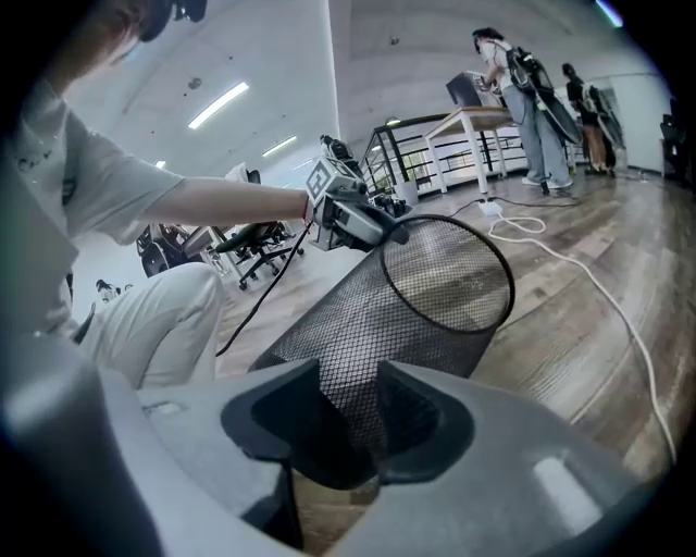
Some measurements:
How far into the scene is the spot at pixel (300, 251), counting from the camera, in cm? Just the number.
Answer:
163.4
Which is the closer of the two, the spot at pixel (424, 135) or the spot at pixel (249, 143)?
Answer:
spot at pixel (424, 135)
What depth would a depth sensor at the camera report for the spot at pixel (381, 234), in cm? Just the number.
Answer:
21.9
